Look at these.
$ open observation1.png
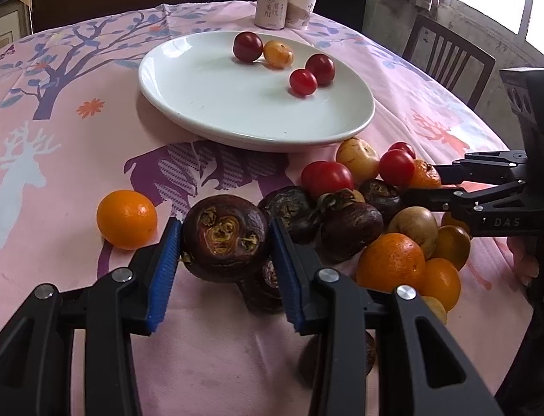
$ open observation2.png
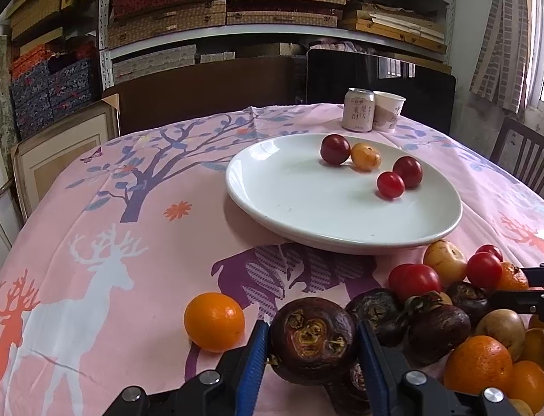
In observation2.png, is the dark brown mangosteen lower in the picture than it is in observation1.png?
Yes
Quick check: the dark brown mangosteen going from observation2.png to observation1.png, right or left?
Left
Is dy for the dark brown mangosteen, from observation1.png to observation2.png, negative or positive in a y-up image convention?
Negative
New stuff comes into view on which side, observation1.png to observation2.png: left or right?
Left
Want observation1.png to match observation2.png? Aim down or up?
Up
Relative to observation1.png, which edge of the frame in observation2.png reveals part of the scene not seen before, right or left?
Left
